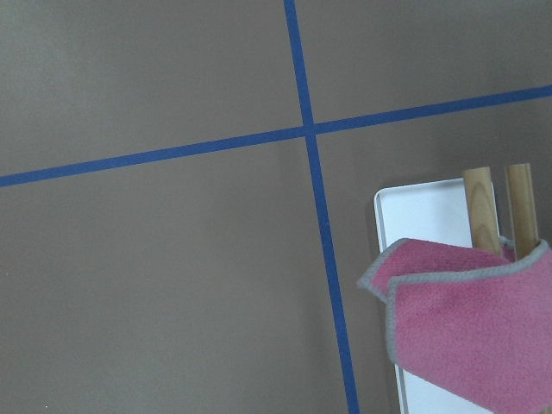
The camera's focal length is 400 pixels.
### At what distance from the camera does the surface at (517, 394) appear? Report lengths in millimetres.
~221 millimetres

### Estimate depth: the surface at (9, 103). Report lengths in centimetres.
~38.8 centimetres

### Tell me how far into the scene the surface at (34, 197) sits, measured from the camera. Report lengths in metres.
~0.386 metres

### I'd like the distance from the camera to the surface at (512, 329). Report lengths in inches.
~8.5 inches

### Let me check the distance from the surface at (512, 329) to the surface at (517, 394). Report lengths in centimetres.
~3.9 centimetres

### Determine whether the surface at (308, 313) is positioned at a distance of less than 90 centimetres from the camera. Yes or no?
yes

